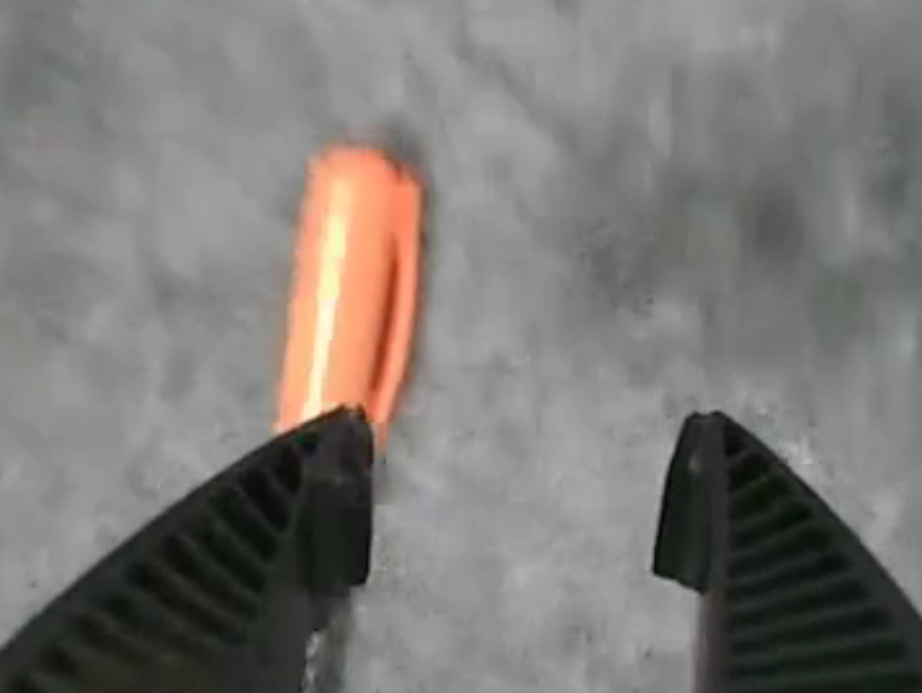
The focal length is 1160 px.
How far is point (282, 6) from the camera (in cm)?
15.8
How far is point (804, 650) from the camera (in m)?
0.093
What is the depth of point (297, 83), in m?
0.160
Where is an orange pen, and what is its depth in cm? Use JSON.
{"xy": [348, 287], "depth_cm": 15.6}
